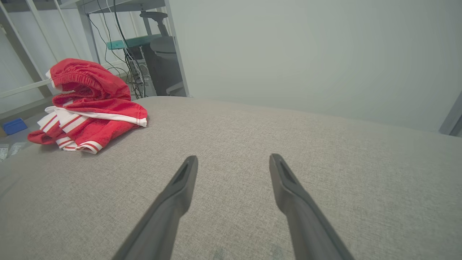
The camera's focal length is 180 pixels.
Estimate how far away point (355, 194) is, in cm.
18.2
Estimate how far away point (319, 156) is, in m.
0.237
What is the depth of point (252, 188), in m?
0.201
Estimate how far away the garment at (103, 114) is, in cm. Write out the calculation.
Physical size ≈ 17.8 cm
Opposite edges: (52, 99), (145, 127)
Apparent size = √((145 − 52)² + (127 − 99)²) = 97 px
Distance = focal length × physical size / apparent size = 180 × 17.8 / 97 = 33.0 cm
